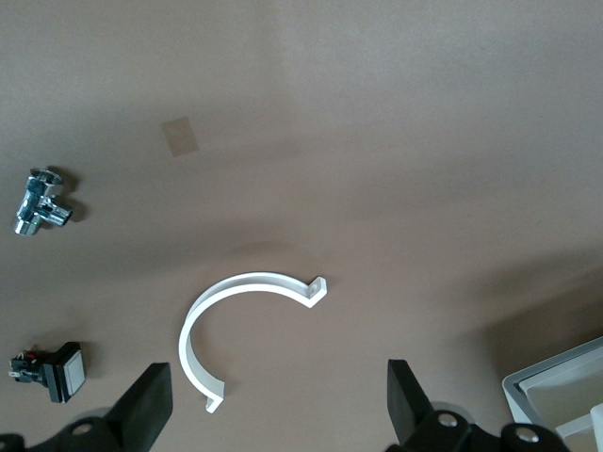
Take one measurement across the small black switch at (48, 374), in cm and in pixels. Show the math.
Physical size ≈ 5.3 cm
Opposite edges: (43, 351), (54, 402)
Size in pixels = sqrt((54 - 43)^2 + (402 - 351)^2) = 52 px
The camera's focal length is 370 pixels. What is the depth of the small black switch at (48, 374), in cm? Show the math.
Depth = focal length * physical size / size in pixels = 370 * 5.3 / 52 = 37.7 cm
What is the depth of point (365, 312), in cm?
40.2
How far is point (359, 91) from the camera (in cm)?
31.2
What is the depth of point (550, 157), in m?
0.358
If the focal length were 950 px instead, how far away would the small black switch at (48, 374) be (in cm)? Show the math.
Depth = focal length * physical size / size in pixels = 950 * 5.3 / 52 = 96.8 cm
